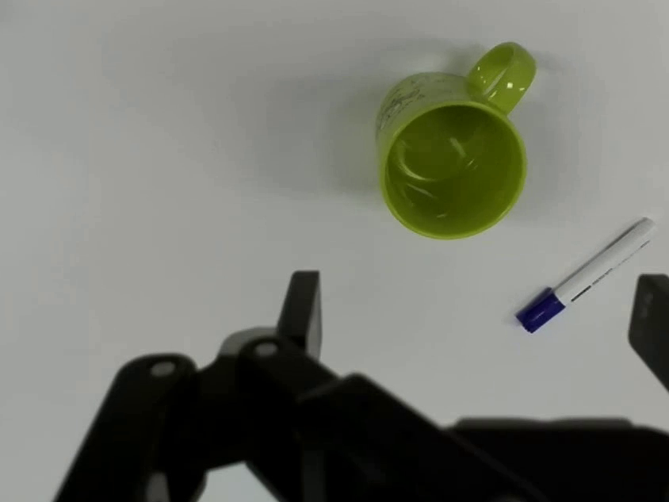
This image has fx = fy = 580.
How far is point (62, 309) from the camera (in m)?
0.485
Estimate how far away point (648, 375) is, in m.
0.522
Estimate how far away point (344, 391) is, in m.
0.095
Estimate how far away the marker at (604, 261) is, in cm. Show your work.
Real size ≈ 12.9 cm
Edge pixels: (522, 323), (654, 225)
Size in the image = √((654 − 522)² + (323 − 225)²) = 164 px
Depth = focal length × real size ÷ size in the image = 580 × 12.9 ÷ 164 = 45.6 cm
